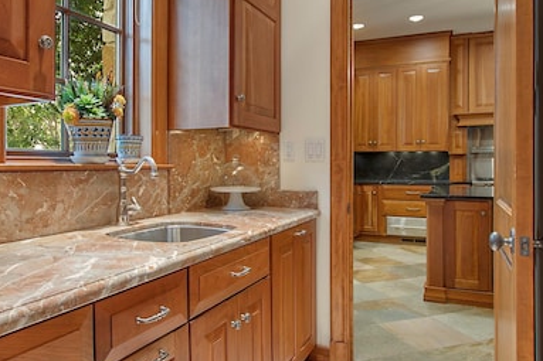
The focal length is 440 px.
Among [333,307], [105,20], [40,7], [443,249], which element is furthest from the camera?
[443,249]

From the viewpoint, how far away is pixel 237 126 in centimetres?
214

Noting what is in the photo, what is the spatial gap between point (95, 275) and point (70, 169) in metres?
0.76

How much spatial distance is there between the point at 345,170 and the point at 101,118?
4.26 ft

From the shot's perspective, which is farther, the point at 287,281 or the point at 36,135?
the point at 287,281

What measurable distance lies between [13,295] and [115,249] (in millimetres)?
467

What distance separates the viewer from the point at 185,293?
1312mm

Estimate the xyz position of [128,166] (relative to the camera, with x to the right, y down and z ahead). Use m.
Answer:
(-0.62, -0.06, 1.89)

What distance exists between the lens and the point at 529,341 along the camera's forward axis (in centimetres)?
132

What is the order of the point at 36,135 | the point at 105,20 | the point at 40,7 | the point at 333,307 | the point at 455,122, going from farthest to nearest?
the point at 455,122 → the point at 333,307 → the point at 105,20 → the point at 36,135 → the point at 40,7

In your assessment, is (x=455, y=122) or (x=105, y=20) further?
(x=455, y=122)

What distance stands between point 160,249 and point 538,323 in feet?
5.15

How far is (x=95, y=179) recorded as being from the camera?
5.99 feet

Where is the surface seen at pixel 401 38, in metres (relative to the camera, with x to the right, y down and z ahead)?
(1.76, -1.93, 5.86)

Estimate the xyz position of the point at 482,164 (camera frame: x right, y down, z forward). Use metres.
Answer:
(2.81, -0.22, 5.87)

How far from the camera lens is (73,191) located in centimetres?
172

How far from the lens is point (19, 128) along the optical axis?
1.68 metres

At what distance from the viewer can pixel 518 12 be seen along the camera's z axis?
128cm

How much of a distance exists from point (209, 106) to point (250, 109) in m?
0.22

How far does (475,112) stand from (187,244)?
204 inches

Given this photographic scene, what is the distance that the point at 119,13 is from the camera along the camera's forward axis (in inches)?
82.8

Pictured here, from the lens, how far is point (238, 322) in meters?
1.62

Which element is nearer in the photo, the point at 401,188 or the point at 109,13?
the point at 109,13
